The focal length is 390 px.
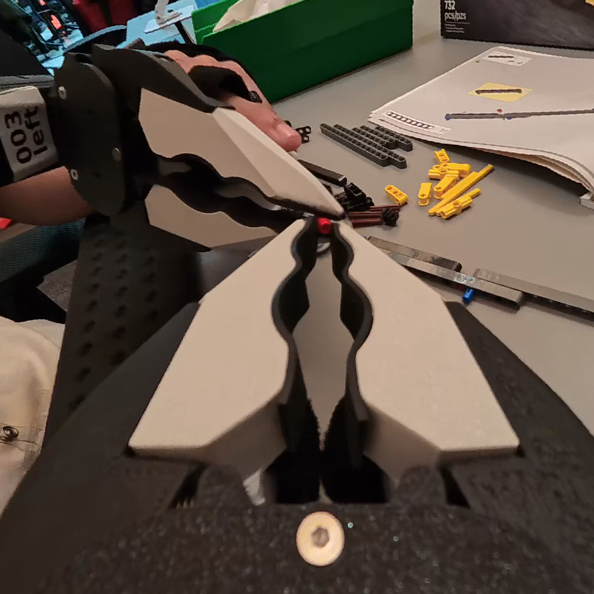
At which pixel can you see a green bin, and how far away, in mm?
(315, 23), 457 mm

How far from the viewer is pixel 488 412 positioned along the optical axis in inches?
2.70

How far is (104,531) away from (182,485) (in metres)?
0.011

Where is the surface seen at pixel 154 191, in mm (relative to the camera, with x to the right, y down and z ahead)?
(-66, -52, 189)

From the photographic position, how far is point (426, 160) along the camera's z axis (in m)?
0.330

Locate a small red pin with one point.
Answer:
(322, 225)

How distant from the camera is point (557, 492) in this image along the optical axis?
0.057m

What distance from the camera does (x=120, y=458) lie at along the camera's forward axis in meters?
0.067

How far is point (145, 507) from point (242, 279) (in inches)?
2.24

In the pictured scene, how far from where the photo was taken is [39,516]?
0.061 meters

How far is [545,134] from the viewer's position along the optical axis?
11.05 inches

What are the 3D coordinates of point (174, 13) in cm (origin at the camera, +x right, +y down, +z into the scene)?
(-41.1, -97.8, 130.4)

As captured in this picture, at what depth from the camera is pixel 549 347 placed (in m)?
0.194

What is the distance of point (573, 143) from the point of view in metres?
0.253
